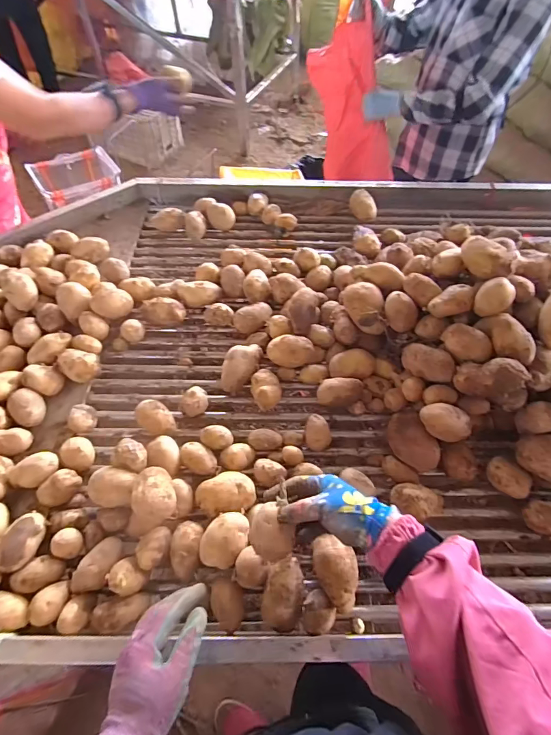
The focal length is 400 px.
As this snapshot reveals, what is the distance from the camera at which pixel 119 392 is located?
2.588ft

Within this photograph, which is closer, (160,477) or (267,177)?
(160,477)

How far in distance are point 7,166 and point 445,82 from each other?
1.257 m

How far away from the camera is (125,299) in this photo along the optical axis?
0.823 metres

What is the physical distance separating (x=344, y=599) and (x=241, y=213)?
0.895 meters

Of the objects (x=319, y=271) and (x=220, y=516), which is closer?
(x=220, y=516)

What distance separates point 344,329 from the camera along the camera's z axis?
75.9 centimetres

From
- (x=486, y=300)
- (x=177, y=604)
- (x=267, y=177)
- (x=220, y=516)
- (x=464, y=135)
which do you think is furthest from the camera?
(x=267, y=177)

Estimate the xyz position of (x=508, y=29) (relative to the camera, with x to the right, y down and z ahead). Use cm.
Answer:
(61.6, -89.6, 99.7)

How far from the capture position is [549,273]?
2.299ft

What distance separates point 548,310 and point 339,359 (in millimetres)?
359

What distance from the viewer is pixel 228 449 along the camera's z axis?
66.4 centimetres

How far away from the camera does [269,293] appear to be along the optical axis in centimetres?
85.1

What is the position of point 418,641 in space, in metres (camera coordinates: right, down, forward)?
(0.137, 0.262, 0.391)

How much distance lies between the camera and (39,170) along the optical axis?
5.022 feet

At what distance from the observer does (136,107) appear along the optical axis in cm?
94.5

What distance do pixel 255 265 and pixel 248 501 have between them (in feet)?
1.687

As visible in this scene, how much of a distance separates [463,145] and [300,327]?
100.5 centimetres

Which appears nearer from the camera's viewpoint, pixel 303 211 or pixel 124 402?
pixel 124 402

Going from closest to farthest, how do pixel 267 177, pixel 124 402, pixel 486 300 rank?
1. pixel 486 300
2. pixel 124 402
3. pixel 267 177

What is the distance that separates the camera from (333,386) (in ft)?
2.309

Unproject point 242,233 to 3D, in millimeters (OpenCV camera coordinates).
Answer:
(-86, -353, 1041)

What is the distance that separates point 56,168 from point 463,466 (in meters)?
1.751
